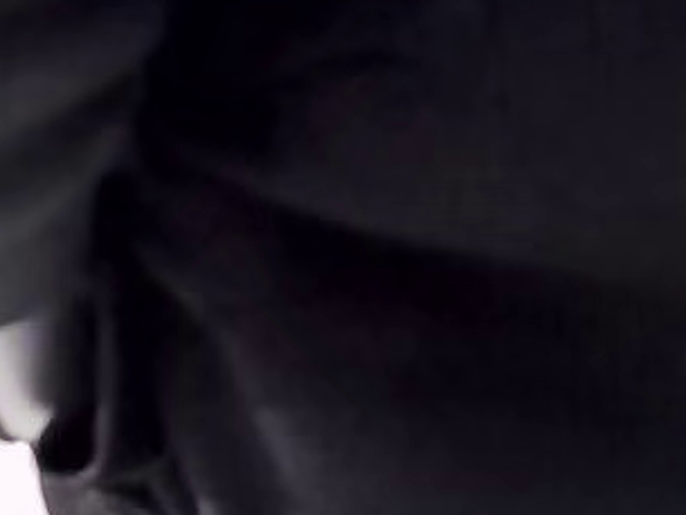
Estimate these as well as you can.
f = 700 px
The camera sees the surface at (46, 86) at a depth of 7.8 cm.
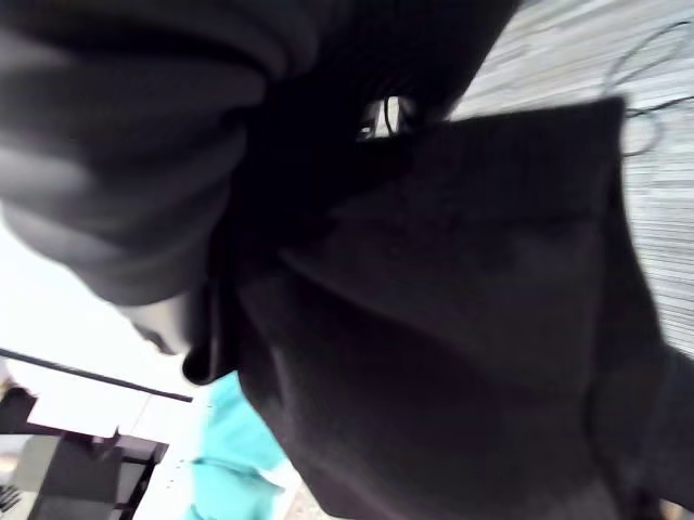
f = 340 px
The camera sees the surface at (464, 434) at a depth of 9.0 cm.
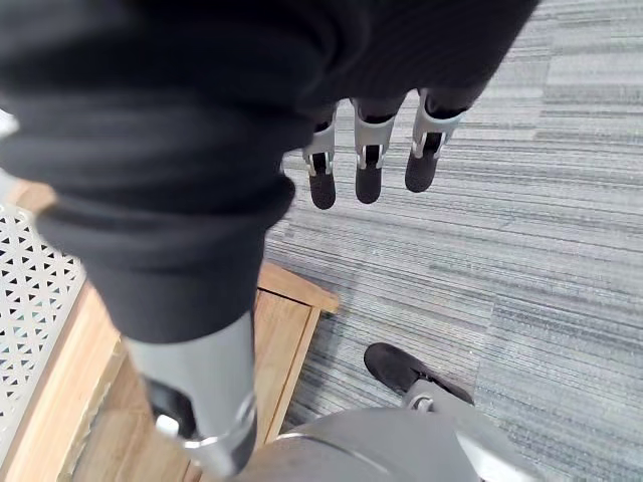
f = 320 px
The camera sees the surface at (312, 446) at a depth of 13.6 cm.
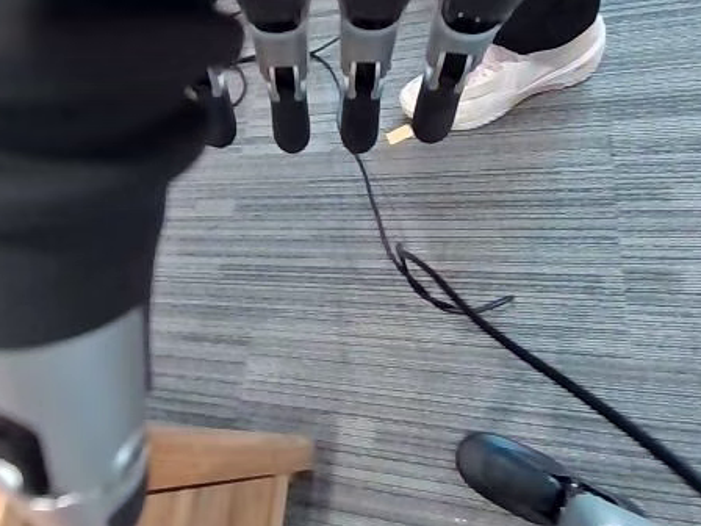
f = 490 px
The camera sees the surface at (661, 100) at a depth of 69.6 cm.
